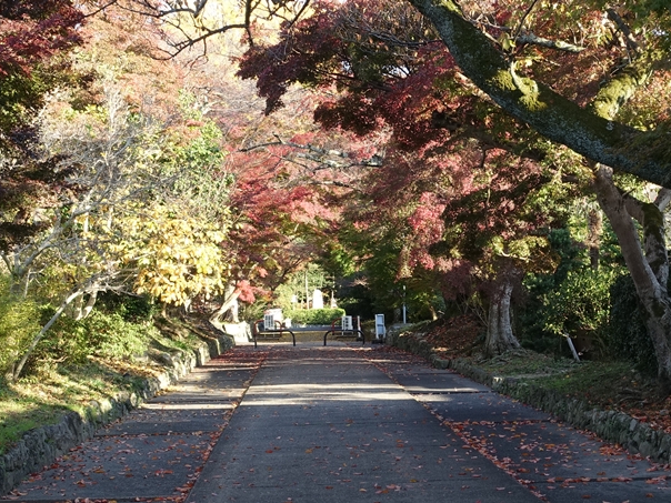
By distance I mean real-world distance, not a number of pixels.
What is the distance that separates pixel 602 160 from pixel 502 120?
19.4ft

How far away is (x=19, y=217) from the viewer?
38.0 feet

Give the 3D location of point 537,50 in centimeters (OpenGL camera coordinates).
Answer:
(305, 304, -1359)

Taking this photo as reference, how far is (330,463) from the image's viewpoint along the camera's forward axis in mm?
9500

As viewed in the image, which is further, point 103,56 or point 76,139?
point 103,56

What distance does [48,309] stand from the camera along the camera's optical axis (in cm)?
1534

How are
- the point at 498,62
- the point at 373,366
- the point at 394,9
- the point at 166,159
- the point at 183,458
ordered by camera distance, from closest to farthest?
the point at 498,62
the point at 183,458
the point at 394,9
the point at 166,159
the point at 373,366

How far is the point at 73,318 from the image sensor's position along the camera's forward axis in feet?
54.6

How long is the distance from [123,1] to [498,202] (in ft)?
42.5

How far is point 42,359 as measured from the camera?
13965mm

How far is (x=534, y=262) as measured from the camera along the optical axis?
17623 millimetres

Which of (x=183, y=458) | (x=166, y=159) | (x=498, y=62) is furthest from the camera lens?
(x=166, y=159)

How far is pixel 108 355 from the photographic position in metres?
17.9

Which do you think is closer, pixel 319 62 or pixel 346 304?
pixel 319 62

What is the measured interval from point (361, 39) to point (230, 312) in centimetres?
3217

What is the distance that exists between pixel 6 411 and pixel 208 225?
19.5 feet

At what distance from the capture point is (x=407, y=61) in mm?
14170

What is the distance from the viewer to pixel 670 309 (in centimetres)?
1138

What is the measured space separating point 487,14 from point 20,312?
26.4 ft

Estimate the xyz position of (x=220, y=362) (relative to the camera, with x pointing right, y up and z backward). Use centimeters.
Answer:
(-345, -334, -2685)

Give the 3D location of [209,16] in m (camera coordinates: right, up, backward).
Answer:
(-3.87, 7.22, -27.41)

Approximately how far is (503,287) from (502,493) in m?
12.8
